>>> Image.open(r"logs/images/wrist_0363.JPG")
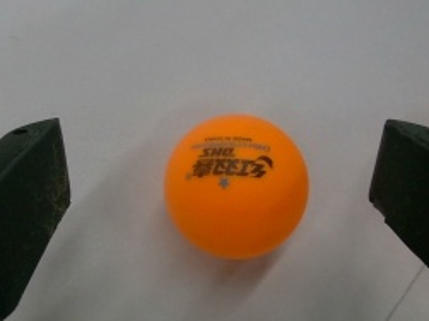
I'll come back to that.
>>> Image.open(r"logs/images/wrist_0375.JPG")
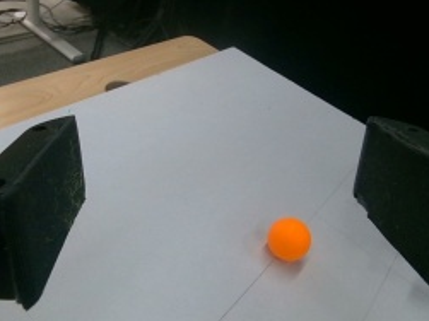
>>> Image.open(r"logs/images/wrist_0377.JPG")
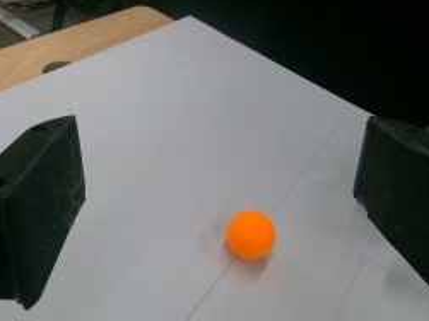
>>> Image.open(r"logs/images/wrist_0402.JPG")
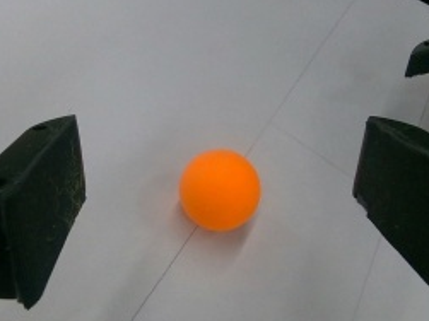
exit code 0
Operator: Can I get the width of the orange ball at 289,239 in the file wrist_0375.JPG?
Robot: Just about 39 millimetres.
